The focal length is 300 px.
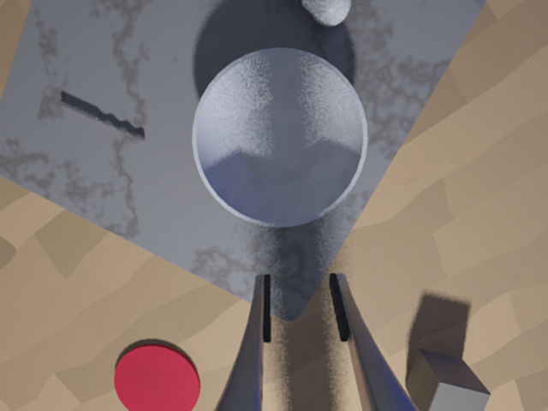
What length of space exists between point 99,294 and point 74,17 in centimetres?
23.8

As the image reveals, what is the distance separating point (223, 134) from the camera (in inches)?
9.29

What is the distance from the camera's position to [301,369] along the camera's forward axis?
0.284 m

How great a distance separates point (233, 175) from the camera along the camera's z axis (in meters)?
0.241

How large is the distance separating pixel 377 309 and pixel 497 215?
0.127 m

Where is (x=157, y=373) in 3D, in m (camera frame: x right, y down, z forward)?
(-0.113, 0.162, 0.290)

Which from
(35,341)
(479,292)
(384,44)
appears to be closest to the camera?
(384,44)

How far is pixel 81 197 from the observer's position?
26.7cm

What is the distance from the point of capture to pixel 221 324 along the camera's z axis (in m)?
0.281

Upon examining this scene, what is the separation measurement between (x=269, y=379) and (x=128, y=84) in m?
0.293

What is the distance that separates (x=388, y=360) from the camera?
27.7 centimetres

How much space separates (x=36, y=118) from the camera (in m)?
0.257

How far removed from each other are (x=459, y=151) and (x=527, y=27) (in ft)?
0.322

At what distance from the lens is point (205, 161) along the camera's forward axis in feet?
0.738

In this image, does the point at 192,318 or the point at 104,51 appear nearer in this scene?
the point at 104,51

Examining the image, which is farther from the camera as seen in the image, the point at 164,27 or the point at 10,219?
the point at 10,219

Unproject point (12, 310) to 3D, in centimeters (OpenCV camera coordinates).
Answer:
(-25.4, 10.2, 29.3)

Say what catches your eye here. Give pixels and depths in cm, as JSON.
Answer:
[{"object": "bowl", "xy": [279, 137], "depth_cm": 24.3}, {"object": "block", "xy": [444, 384], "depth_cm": 23.3}, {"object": "coaster", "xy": [157, 379], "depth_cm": 29.2}]
